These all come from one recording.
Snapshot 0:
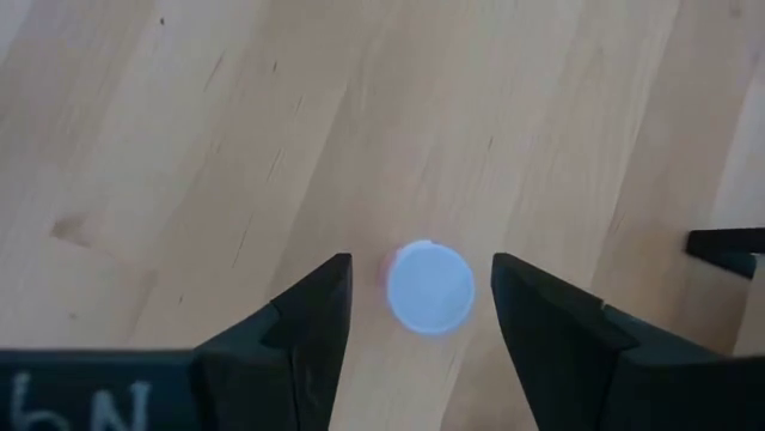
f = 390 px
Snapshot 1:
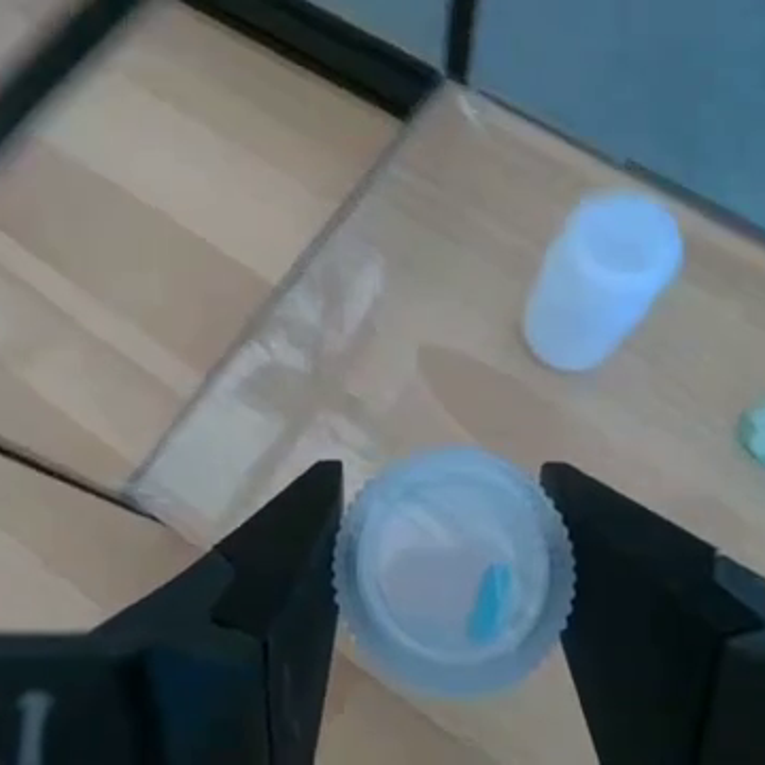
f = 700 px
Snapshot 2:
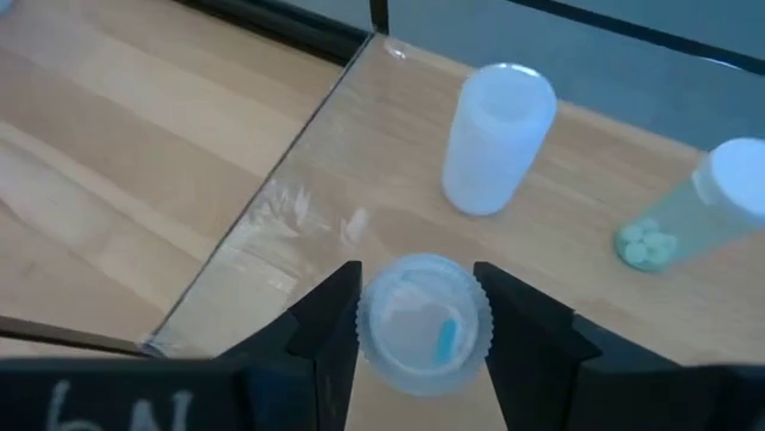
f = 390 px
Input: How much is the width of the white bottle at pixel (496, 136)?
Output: 3 centimetres.
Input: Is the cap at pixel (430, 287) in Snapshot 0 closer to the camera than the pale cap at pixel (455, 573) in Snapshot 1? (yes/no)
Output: No.
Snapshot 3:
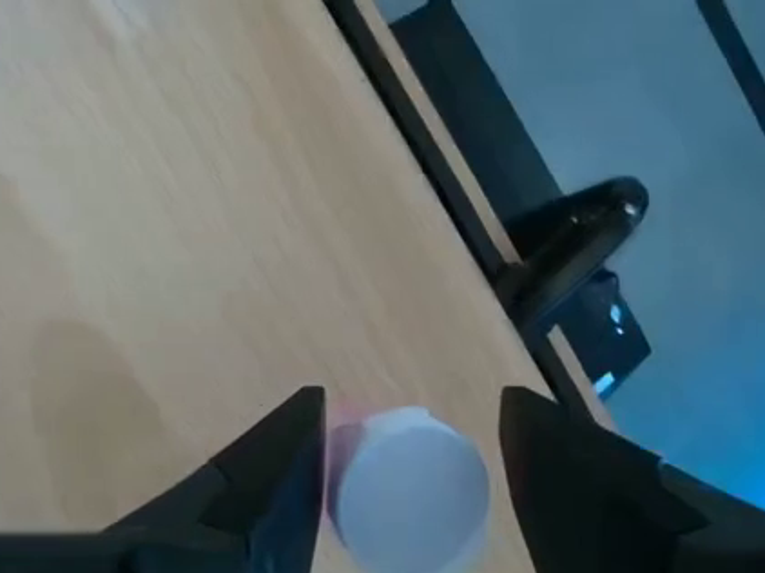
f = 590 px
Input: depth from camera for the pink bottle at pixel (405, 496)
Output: 9 centimetres.
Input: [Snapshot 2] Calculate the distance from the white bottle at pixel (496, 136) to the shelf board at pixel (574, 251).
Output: 7 centimetres.
